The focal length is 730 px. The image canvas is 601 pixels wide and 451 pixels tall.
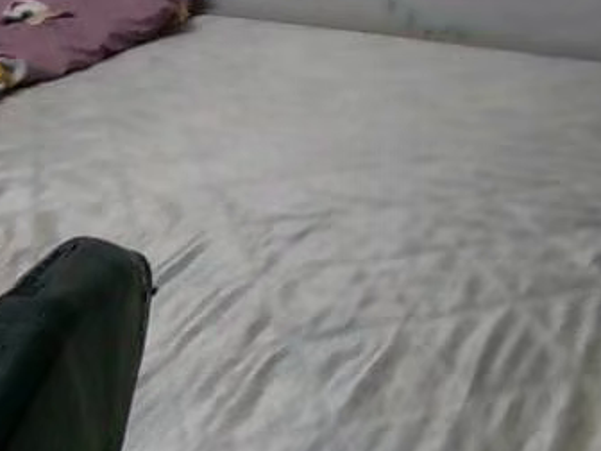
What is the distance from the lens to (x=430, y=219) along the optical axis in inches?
28.14

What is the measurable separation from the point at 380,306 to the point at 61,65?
2.579 ft

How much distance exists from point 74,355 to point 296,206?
0.674 meters

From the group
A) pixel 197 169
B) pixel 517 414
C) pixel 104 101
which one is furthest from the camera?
pixel 104 101

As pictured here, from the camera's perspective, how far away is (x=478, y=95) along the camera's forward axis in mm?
1009

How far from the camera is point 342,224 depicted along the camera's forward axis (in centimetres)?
71.0

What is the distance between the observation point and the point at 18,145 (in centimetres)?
91.4

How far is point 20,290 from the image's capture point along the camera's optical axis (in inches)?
3.14

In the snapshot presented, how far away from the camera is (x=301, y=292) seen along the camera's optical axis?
0.611 m

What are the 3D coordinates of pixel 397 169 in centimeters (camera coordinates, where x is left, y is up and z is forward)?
(-11.0, 6.3, 81.6)

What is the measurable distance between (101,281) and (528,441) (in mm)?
432

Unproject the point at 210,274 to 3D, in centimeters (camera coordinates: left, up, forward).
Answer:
(7.8, -4.3, 64.1)

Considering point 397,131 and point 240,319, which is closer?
point 240,319

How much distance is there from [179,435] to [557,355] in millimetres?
276

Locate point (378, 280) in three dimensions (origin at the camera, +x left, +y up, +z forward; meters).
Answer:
(-0.067, -0.047, 0.624)

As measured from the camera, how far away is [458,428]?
0.472 meters

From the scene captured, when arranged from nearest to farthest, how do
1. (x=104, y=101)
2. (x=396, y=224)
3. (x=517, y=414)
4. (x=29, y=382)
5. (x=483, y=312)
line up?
(x=29, y=382) → (x=517, y=414) → (x=483, y=312) → (x=396, y=224) → (x=104, y=101)

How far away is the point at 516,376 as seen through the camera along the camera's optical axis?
0.512 metres

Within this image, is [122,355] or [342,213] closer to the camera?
[122,355]

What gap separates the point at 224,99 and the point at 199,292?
481 millimetres

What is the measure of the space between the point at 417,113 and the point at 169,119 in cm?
32.9

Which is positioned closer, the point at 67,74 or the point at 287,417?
the point at 287,417

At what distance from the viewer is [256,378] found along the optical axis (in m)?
0.522
